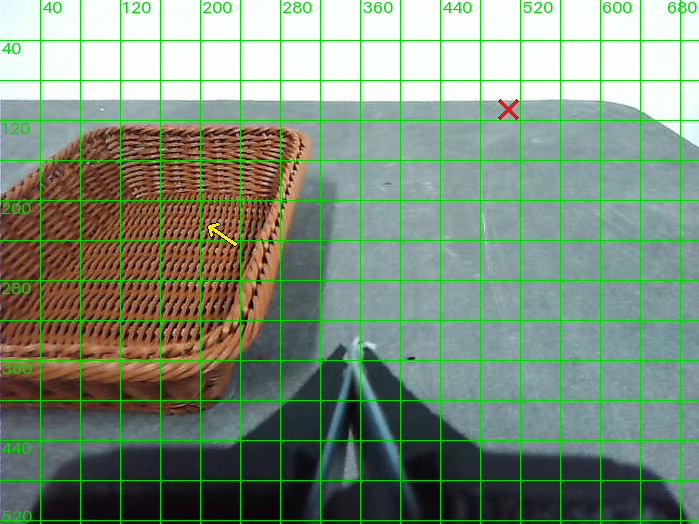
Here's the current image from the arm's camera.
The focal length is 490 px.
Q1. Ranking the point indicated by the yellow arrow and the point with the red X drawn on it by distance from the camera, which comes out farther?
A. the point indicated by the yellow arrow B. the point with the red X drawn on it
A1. B

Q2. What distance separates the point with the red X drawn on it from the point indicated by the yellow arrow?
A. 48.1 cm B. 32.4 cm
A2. A

